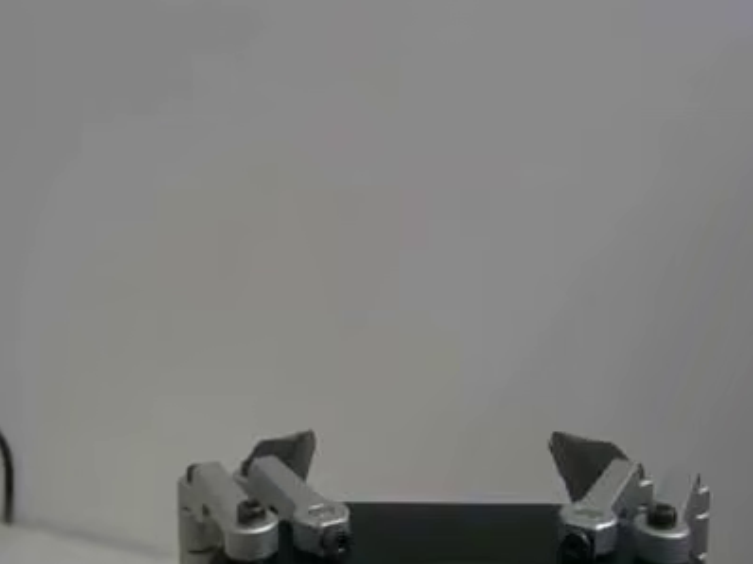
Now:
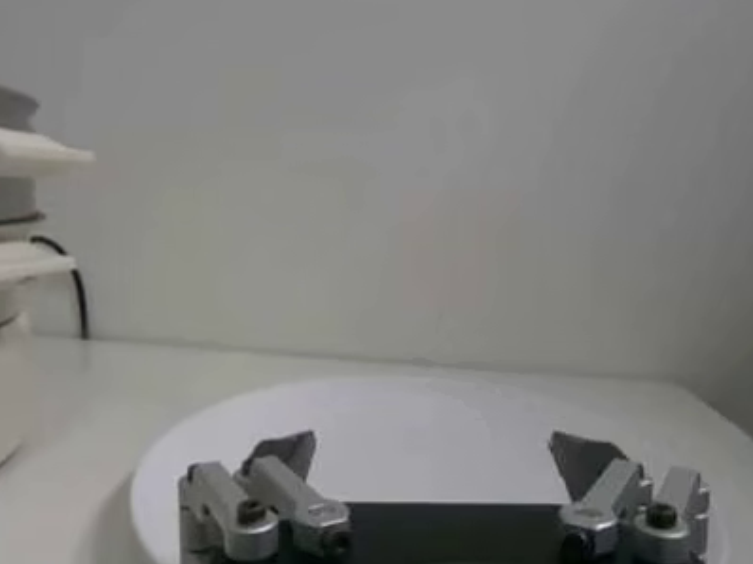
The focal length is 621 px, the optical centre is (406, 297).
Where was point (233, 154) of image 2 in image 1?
[189, 331]
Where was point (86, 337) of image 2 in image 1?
[8, 521]
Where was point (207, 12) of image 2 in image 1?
[175, 173]
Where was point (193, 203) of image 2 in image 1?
[140, 382]
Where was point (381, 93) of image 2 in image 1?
[361, 276]
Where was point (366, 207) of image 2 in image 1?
[334, 406]
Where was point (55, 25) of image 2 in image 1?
[18, 178]
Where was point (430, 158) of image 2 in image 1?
[414, 355]
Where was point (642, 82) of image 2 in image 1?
[684, 284]
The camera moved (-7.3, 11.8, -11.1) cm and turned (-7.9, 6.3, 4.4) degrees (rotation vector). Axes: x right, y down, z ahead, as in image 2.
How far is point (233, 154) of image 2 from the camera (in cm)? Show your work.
Match in image 1: (189, 331)
Lens distortion: small
Corrected for the turn = (189, 331) rotated by (7.9, -6.3, -4.4) degrees = (109, 265)
Disparity in x = 109 − 233 = -124 px
Pixels from centre = 109 − 406 = -297 px
Depth = (focal length × move right − pixels from centre × move ahead) ÷ disparity = (621 × (-7.3) − (-297) × (-11.1)) ÷ (-124) = (-4533.3 − 3296.7) ÷ (-124) = -7830 ÷ (-124) = 63.1 cm
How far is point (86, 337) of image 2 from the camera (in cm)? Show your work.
Match in image 1: (8, 521)
Lens distortion: small
Corrected for the turn = (8, 521) rotated by (7.9, -6.3, -4.4) degrees = (-59, 475)
Disparity in x = -59 − 86 = -145 px
Pixels from centre = -59 − 406 = -465 px
Depth = (focal length × move right − pixels from centre × move ahead) ÷ disparity = (621 × (-7.3) − (-465) × (-11.1)) ÷ (-145) = (-4533.3 − 5161.5) ÷ (-145) = -9694.8 ÷ (-145) = 66.9 cm
